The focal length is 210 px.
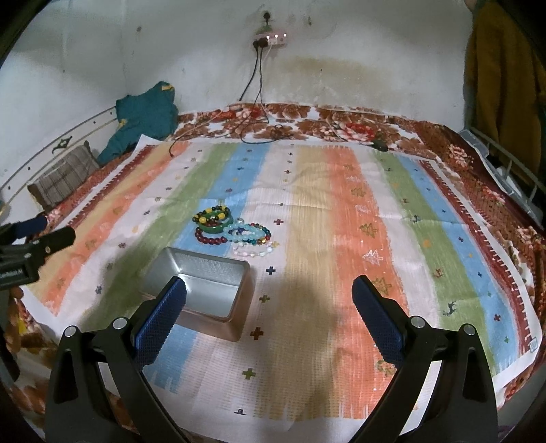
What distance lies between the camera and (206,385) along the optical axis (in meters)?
0.187

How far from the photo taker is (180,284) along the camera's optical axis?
3.95 inches

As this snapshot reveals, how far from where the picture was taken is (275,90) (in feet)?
3.042

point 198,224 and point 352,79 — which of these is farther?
point 352,79

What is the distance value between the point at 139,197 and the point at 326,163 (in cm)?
57.2

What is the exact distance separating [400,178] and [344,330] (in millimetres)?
523

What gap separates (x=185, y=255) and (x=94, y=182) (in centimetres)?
71.7

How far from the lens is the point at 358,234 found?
396 mm

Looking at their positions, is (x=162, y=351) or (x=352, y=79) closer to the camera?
(x=162, y=351)

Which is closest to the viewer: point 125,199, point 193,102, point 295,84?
point 125,199

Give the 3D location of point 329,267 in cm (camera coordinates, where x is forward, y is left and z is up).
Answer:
(34.2, -9.6, -7.5)

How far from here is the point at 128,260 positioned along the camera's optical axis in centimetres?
34.5

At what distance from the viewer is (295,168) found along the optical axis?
1.971 feet

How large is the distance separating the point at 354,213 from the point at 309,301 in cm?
23.7

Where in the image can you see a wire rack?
(505,167)

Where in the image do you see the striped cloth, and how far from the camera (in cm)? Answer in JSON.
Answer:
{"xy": [342, 239], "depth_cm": 38.9}

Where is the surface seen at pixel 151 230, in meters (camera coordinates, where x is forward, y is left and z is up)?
(0.413, 0.270, -0.016)

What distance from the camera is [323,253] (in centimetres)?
36.5

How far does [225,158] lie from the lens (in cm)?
67.0
